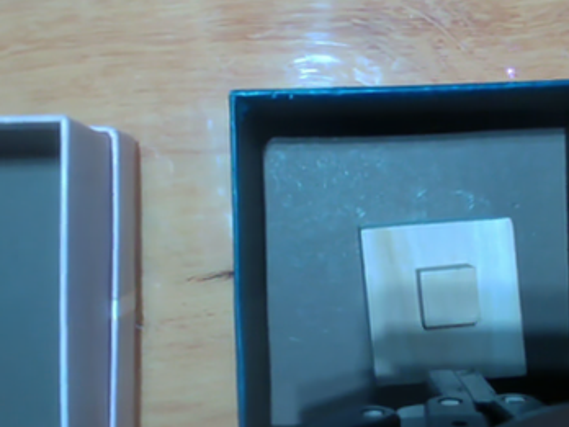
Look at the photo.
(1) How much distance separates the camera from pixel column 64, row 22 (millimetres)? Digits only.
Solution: 363
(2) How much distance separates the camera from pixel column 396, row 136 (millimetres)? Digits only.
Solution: 341
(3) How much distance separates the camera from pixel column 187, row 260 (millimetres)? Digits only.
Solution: 355
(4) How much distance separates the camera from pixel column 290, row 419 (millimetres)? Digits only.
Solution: 343
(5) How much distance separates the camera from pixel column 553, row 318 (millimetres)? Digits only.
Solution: 333
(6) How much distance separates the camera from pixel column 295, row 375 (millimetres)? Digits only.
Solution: 343
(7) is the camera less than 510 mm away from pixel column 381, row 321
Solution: Yes.
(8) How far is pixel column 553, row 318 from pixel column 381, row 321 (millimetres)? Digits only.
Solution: 102
